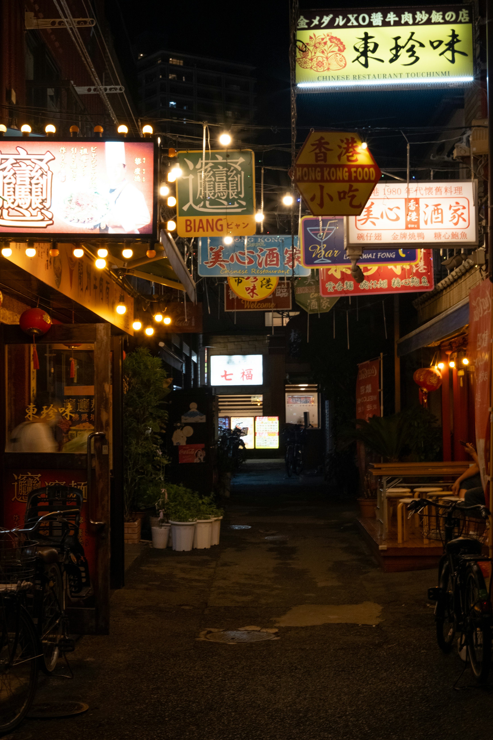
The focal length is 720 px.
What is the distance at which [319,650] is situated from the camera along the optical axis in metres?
6.92

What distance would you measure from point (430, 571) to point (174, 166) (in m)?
6.81

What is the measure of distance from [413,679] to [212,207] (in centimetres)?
668

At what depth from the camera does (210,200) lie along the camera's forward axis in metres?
10.2

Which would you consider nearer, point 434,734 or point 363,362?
point 434,734

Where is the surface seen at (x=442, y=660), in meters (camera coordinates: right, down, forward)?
(1.75, 2.59, 6.47)

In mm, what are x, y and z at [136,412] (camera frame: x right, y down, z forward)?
(-1981, 756, 12964)

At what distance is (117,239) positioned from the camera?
6.24 meters

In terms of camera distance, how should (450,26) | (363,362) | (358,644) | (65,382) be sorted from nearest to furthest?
1. (358,644)
2. (65,382)
3. (450,26)
4. (363,362)

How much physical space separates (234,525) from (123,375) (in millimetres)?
4664

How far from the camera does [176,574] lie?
33.9 feet

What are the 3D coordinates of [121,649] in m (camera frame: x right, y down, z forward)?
(-1.19, 2.68, 6.92)

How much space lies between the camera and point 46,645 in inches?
239

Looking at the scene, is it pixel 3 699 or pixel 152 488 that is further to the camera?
pixel 152 488

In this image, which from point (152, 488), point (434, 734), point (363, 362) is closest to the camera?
point (434, 734)

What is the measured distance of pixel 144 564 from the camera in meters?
11.0

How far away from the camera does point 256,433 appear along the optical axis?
114 ft

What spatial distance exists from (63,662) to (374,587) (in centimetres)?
450

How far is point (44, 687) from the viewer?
5852mm

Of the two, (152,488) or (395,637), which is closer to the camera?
(395,637)

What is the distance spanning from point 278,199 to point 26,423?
8723 millimetres

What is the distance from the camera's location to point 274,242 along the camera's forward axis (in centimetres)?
1322

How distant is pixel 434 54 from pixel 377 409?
8.09m
